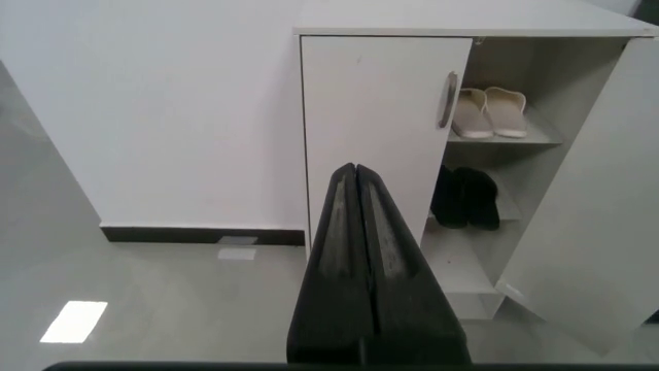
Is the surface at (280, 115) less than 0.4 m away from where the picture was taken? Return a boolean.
False
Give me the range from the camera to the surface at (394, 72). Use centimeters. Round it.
~46 cm
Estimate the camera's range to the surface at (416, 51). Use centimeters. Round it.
~44 cm
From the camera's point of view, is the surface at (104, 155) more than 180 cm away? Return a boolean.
False
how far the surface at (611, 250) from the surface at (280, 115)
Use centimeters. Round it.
~67 cm
